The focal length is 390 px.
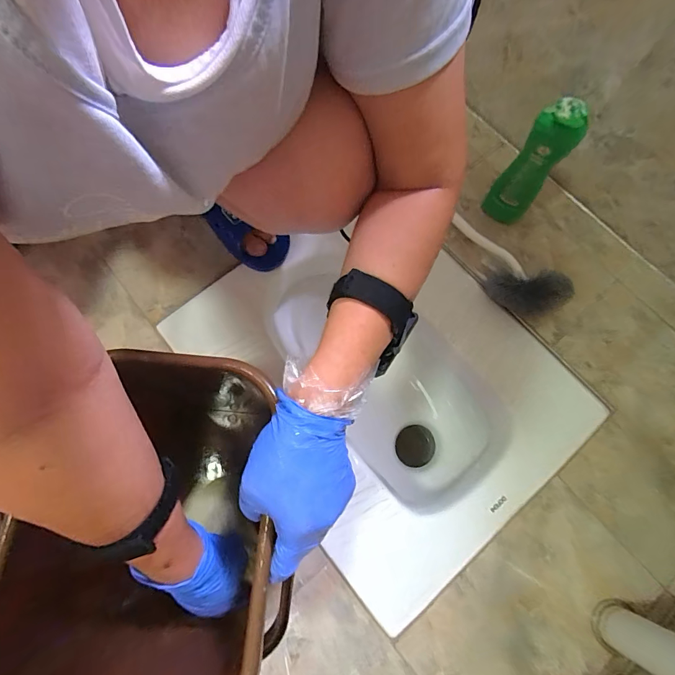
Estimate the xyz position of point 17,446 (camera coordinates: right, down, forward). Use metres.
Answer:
(-0.146, 0.050, 0.178)

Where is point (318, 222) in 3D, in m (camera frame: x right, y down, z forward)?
(-0.016, -0.098, 0.333)

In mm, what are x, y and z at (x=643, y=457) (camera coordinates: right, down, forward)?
(419, 165, 534)

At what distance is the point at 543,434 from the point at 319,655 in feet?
1.307

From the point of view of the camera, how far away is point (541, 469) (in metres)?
0.523

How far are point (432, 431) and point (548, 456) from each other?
229 millimetres

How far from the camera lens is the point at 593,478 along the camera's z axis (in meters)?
0.526

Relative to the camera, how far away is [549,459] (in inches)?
20.69

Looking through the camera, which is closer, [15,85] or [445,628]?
[15,85]

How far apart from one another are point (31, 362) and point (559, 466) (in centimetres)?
57.8

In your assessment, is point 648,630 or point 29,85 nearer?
point 29,85

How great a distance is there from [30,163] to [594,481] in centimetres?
65.2

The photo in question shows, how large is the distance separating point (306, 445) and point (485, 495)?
0.353m

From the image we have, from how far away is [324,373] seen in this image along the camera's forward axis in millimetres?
281

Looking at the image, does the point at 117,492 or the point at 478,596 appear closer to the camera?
the point at 117,492

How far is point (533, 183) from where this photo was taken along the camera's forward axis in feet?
1.893

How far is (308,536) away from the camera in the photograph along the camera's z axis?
0.893ft

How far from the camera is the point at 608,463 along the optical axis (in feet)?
1.746

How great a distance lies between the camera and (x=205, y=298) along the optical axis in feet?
1.919

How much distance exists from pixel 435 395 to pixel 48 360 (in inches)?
24.47

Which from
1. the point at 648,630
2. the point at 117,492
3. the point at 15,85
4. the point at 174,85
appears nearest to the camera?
the point at 15,85

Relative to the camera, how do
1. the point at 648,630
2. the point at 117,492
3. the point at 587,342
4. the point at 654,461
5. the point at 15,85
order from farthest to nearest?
the point at 587,342, the point at 654,461, the point at 648,630, the point at 117,492, the point at 15,85

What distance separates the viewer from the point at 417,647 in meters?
0.466
